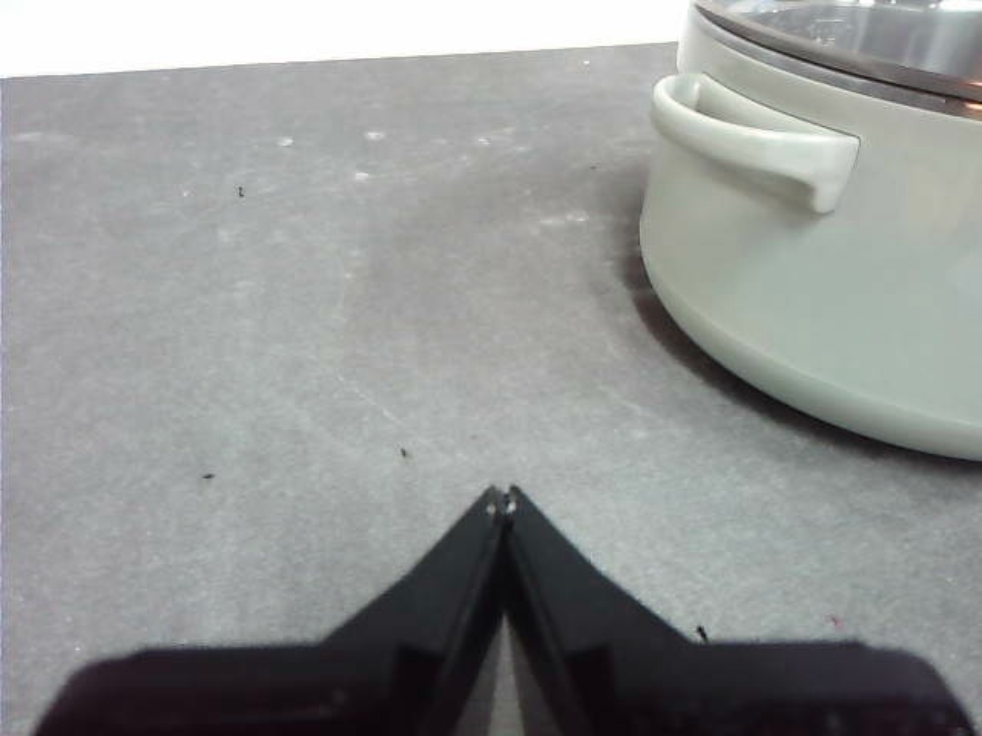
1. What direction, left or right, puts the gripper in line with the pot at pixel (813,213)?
right
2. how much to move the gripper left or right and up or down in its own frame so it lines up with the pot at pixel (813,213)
right: 9.8 centimetres and up: 4.0 centimetres
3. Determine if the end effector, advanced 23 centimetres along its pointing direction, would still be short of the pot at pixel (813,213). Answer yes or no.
no
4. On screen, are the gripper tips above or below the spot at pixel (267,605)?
above
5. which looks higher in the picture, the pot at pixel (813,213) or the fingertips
the pot at pixel (813,213)
